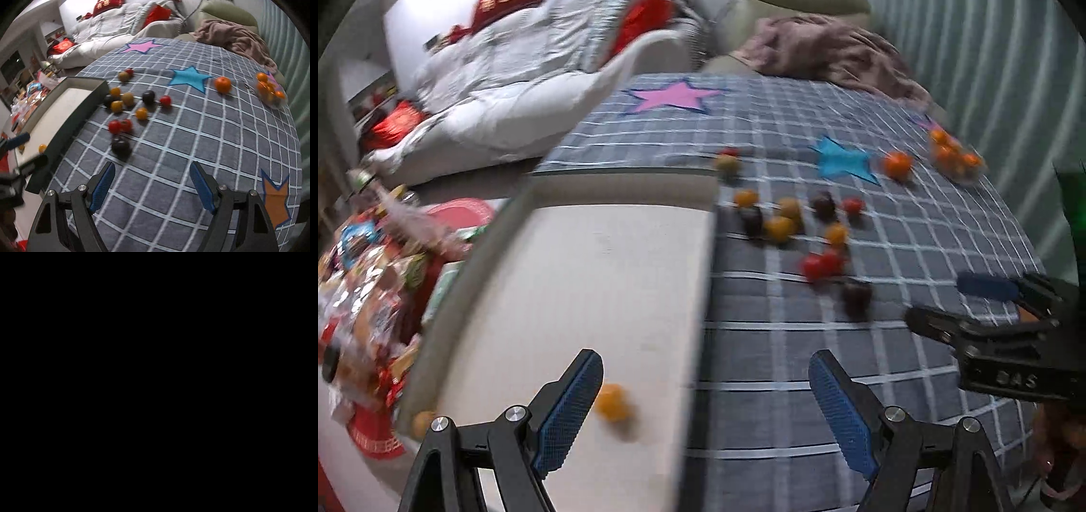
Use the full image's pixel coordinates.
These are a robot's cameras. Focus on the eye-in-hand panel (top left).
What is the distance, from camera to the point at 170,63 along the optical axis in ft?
0.991

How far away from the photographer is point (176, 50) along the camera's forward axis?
0.374 meters

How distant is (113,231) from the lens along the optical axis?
0.353 ft

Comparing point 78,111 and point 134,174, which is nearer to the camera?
point 134,174

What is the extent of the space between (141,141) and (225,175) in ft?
0.436

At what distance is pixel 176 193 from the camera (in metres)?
0.131

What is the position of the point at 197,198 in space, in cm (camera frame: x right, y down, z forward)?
(5.6, 8.1, 12.4)

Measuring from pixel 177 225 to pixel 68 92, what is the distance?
408 mm

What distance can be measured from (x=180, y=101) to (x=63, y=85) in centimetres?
36.5

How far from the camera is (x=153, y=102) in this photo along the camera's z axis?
20.8cm

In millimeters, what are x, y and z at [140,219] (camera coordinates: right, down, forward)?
(-14, 106, 117)

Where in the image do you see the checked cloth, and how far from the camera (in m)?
[193,135], 0.172 m

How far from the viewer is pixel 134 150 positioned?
0.554 ft

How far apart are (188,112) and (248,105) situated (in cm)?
15.2

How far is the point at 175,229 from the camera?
10.5 centimetres

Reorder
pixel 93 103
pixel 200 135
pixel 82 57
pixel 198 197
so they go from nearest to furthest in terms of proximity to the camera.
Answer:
pixel 198 197, pixel 200 135, pixel 93 103, pixel 82 57

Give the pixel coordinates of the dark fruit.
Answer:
(120,146)

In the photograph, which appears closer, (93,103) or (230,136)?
(230,136)

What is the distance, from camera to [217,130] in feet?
0.562
